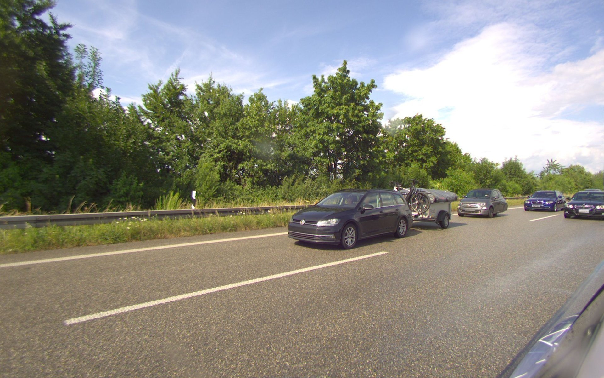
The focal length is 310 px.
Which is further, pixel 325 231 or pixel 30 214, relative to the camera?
pixel 30 214

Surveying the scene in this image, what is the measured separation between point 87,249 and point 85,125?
6.28 meters

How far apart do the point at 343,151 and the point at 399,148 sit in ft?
64.9

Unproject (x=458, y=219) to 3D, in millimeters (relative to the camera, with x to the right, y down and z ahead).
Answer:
(7464, 1536, 14510)

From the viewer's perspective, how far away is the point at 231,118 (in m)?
17.9

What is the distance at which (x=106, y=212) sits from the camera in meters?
8.71

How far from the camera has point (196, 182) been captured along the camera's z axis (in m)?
13.9

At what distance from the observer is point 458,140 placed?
4455 centimetres

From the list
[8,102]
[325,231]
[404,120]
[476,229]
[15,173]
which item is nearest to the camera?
[325,231]

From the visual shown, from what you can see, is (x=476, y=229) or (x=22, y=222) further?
(x=476, y=229)

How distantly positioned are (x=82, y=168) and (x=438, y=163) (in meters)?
34.7

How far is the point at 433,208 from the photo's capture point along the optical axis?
1129cm

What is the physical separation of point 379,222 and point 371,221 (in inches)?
14.0

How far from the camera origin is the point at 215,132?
17.5m

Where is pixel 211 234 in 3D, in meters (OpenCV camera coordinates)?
(-2.69, 1.47, 9.74)

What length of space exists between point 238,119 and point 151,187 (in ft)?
23.1

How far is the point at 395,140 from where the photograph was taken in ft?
111

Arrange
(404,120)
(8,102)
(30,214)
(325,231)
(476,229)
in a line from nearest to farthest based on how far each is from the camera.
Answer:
(325,231), (30,214), (476,229), (8,102), (404,120)

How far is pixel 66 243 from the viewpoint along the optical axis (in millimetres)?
7757

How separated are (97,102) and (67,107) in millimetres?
1336

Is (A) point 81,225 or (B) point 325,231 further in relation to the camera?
(A) point 81,225

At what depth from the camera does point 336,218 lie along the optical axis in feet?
24.9

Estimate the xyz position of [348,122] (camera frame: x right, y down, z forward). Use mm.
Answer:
(2993, -3565, 18476)
